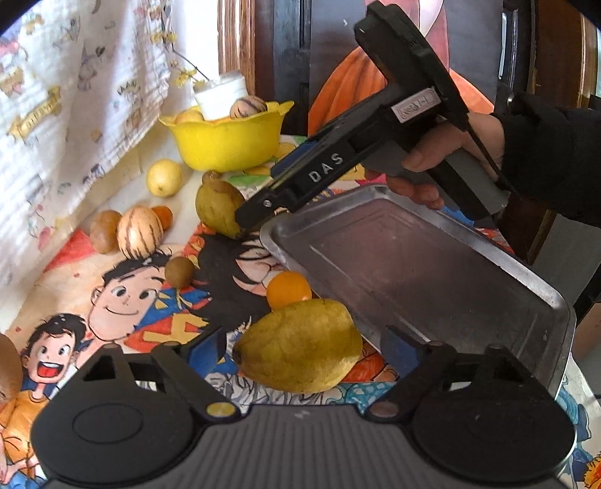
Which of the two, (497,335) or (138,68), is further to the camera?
(138,68)

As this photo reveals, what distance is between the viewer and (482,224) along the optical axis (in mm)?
300

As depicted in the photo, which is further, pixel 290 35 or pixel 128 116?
pixel 290 35

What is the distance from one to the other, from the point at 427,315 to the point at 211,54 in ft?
1.933

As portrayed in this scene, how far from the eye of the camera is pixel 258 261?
0.255 meters

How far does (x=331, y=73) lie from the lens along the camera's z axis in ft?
2.069

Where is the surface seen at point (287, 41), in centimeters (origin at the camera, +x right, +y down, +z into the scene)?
(-4.1, -58.4, 57.4)

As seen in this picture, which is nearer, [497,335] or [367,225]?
[497,335]

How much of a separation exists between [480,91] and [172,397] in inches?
38.40

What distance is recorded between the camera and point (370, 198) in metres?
0.344

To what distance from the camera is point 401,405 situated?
0.193 feet

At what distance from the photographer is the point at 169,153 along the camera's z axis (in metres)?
0.441

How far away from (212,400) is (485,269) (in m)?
0.279

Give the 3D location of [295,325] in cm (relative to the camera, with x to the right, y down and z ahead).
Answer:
(-0.4, 3.2, 13.8)

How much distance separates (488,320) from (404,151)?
15.6 cm

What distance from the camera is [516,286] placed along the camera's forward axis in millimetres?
224

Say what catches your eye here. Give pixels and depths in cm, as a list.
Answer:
- small orange (287, 288): 19.5 cm
- metal tray (425, 256): 26.2 cm
- large yellow pear (301, 346): 13.2 cm

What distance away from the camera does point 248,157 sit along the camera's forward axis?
39.2cm
